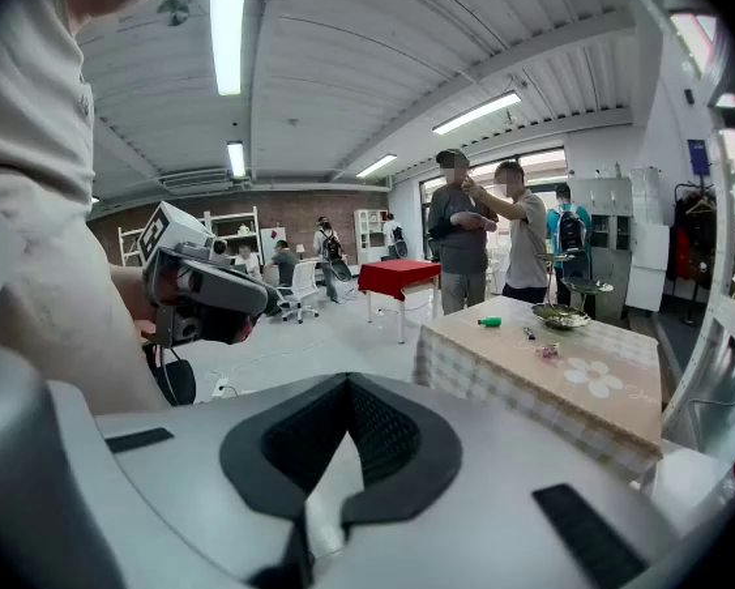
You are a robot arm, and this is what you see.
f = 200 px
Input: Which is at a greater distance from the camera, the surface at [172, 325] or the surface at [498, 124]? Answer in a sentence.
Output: Looking at the surface at [172, 325] and the surface at [498, 124], the one further back is the surface at [498, 124].
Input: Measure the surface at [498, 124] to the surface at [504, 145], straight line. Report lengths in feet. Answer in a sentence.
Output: The distance from the surface at [498, 124] to the surface at [504, 145] is 1.6 feet.
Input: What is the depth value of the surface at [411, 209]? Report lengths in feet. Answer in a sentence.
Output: The camera sees the surface at [411, 209] at a depth of 16.7 feet.
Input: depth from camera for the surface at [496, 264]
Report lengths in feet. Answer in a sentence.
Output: The depth of the surface at [496, 264] is 10.7 feet.
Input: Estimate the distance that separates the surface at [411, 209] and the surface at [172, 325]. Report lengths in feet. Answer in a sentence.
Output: The real-world distance between the surface at [411, 209] and the surface at [172, 325] is approximately 18.6 feet.
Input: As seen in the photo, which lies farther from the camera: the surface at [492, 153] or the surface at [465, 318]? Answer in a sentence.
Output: Out of the surface at [492, 153] and the surface at [465, 318], the one further from the camera is the surface at [492, 153].
